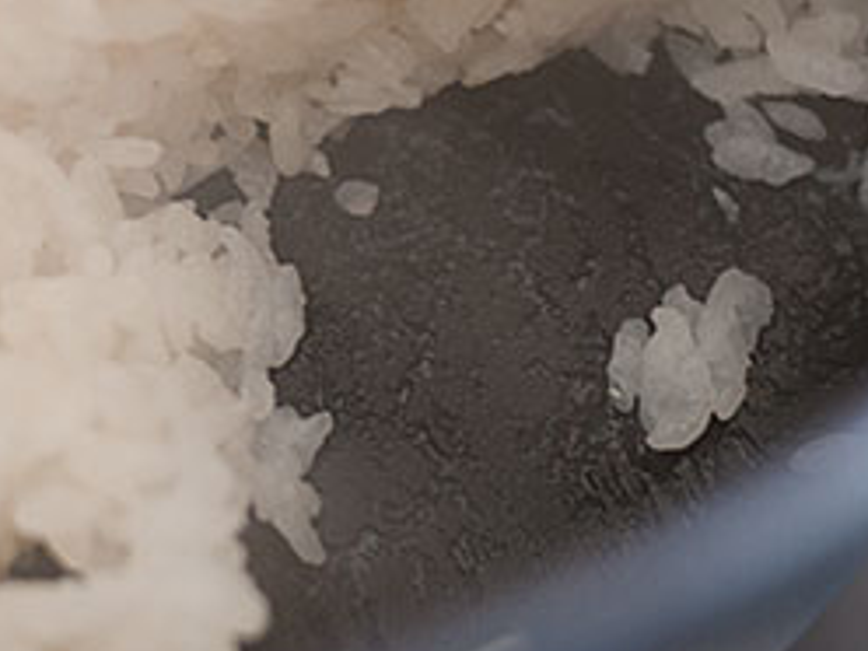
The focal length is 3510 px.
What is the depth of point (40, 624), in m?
0.253
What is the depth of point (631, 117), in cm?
30.9
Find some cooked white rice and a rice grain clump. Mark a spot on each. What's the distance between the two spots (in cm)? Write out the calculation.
Cooked white rice: pixel (691, 358), depth ≈ 29.4 cm
Rice grain clump: pixel (859, 47), depth ≈ 30.6 cm
Offset across the image ≈ 3.0 cm
Depth offset = 30.6 − 29.4 = 1.2 cm
Total distance = √(offset across the image² + depth offset²) = √(3.0² + 1.2²) = 3.2 cm
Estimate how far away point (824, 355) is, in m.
0.296
